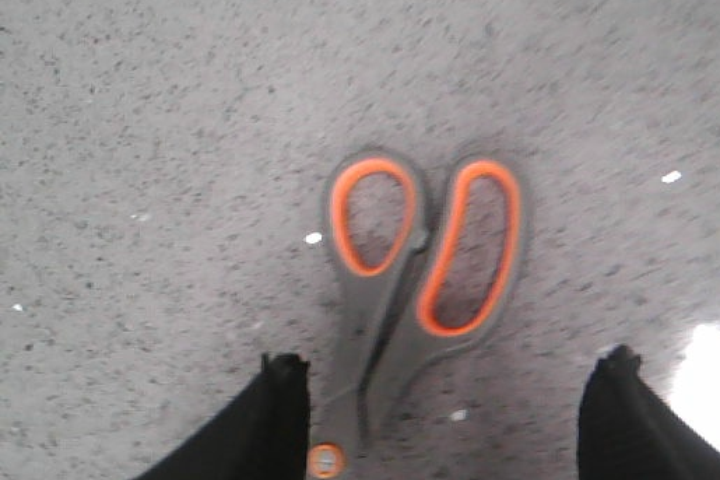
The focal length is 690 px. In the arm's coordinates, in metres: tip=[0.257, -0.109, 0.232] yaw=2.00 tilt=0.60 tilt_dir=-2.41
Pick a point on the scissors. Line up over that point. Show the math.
Scissors: pixel (378, 363)
Where the gripper would land: (509, 381)
Error right in the image ≈ -0.045 m
Error up in the image ≈ 0.005 m
Image right, in the arm's axes = (cos(yaw), sin(yaw)) = (cos(2.00), sin(2.00)) = (-0.416, 0.909)
Image up, in the arm's axes = (-sin(yaw), cos(yaw)) = (-0.909, -0.416)
Move = error right × image right + error up × image up = -0.045 × (-0.416, 0.909) + 0.005 × (-0.909, -0.416) = (0.014, -0.043) m
Target = tip + move = (0.257, -0.109) + (0.014, -0.043) = (0.271, -0.152) m
Length of the move = √(0.014² + (-0.043)²) = 0.045 m
Lined up already (within 0.02 m)? 0.045 ≥ 0.02, so no
